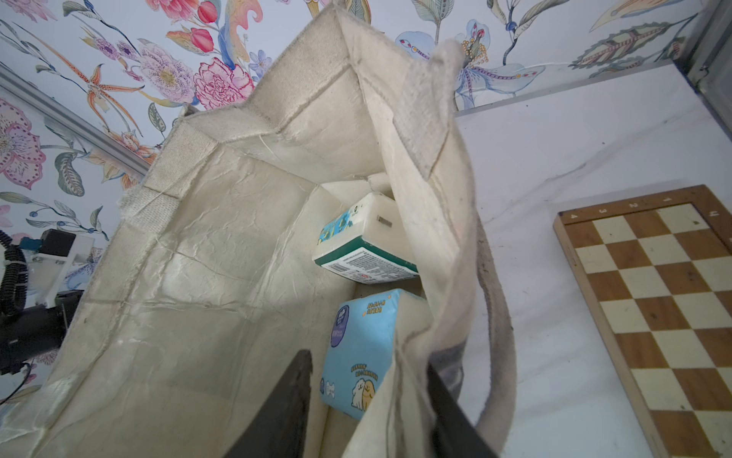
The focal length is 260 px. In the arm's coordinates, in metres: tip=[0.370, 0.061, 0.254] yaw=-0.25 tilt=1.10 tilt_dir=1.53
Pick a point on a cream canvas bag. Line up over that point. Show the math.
Cream canvas bag: pixel (209, 296)
Going straight down, the gripper lands at: (445, 393)
Offset right in the image ≈ -0.203 m
Offset up in the image ≈ 0.076 m
Image right, in the arm's axes = (cos(yaw), sin(yaw)) = (cos(-0.25), sin(-0.25)) = (0.969, -0.247)
Image up, in the arm's axes = (-sin(yaw), cos(yaw)) = (0.247, 0.969)
Move = offset right × image right + offset up × image up = -0.203 × (0.969, -0.247) + 0.076 × (0.247, 0.969) = (-0.178, 0.124) m
Goal = tip + move = (0.370, 0.061) + (-0.178, 0.124) = (0.192, 0.185) m
Distance to move = √((-0.178)² + 0.124²) = 0.217 m
Lined up to begin with (within 0.02 m)? 0.217 ≥ 0.02, so no
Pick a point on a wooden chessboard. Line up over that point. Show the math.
Wooden chessboard: pixel (649, 247)
Going straight down, the gripper lands at: (445, 393)
Offset right in the image ≈ 0.213 m
Offset up in the image ≈ 0.107 m
Image right, in the arm's axes = (cos(yaw), sin(yaw)) = (cos(-0.25), sin(-0.25)) = (0.969, -0.247)
Image up, in the arm's axes = (-sin(yaw), cos(yaw)) = (0.247, 0.969)
Move = offset right × image right + offset up × image up = 0.213 × (0.969, -0.247) + 0.107 × (0.247, 0.969) = (0.233, 0.051) m
Goal = tip + move = (0.370, 0.061) + (0.233, 0.051) = (0.603, 0.112) m
Distance to move = √(0.233² + 0.051²) = 0.239 m
Lined up to begin with (within 0.02 m)? 0.239 ≥ 0.02, so no
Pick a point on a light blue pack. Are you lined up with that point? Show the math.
Light blue pack: pixel (362, 334)
Going straight down, the gripper lands at: (445, 393)
Offset right in the image ≈ -0.056 m
Offset up in the image ≈ 0.041 m
Image right, in the arm's axes = (cos(yaw), sin(yaw)) = (cos(-0.25), sin(-0.25)) = (0.969, -0.247)
Image up, in the arm's axes = (-sin(yaw), cos(yaw)) = (0.247, 0.969)
Move = offset right × image right + offset up × image up = -0.056 × (0.969, -0.247) + 0.041 × (0.247, 0.969) = (-0.044, 0.054) m
Goal = tip + move = (0.370, 0.061) + (-0.044, 0.054) = (0.326, 0.115) m
Distance to move = √((-0.044)² + 0.054²) = 0.070 m
Lined up (within 0.02 m)? 0.070 ≥ 0.02, so no
